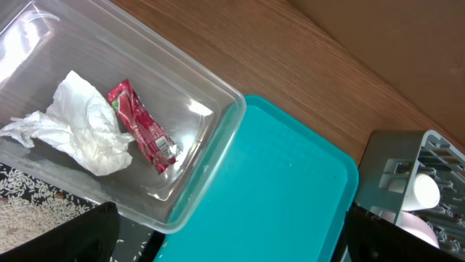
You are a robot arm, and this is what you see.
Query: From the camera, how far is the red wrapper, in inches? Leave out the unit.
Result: 12.6
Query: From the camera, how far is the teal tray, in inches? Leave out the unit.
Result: 16.1
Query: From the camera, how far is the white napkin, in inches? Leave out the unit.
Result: 11.3
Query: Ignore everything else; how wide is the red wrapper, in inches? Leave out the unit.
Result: 1.3
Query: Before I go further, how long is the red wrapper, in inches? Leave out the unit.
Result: 5.1
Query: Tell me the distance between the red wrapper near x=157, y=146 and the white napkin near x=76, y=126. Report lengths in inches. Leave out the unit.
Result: 3.9
